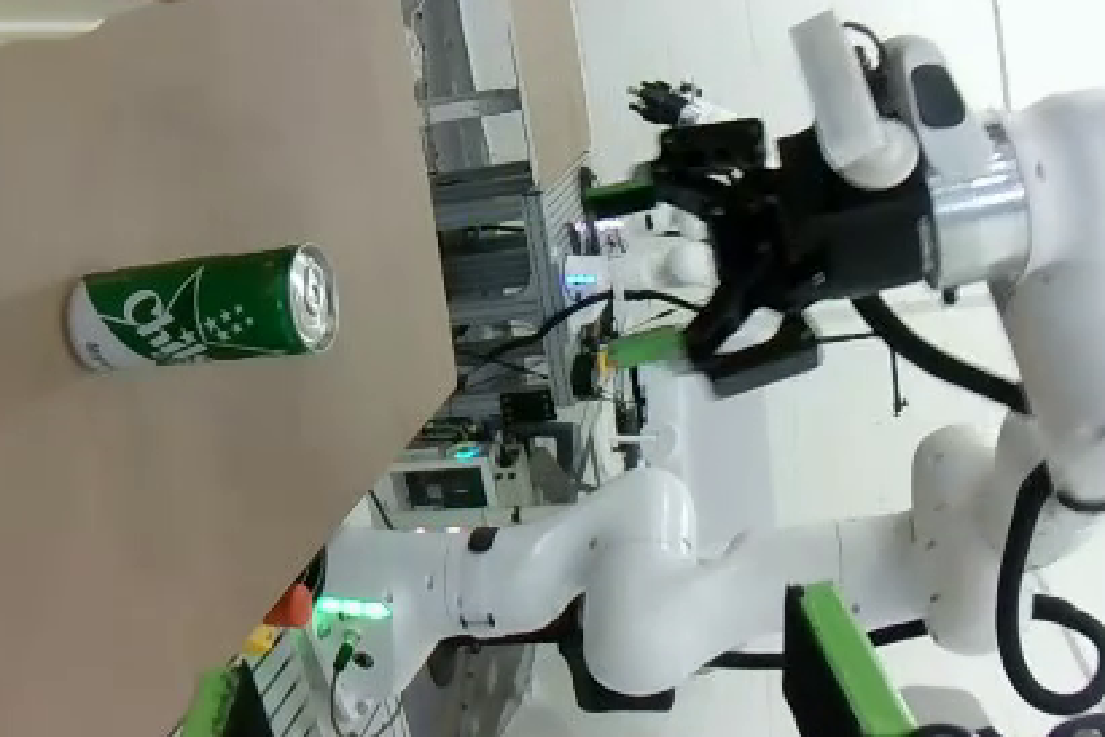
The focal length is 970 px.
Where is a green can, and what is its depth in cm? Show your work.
Location: (202, 310)
Opposite edges: (196, 259), (205, 361)
Size in the image = √((205 - 196)² + (361 - 259)²) = 102 px
Physical size ≈ 4.9 cm
Depth = focal length · physical size / size in the image = 970 · 4.9 / 102 = 46.6 cm
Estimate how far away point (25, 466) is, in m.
0.42
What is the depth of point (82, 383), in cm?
47.1
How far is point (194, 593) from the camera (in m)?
0.56
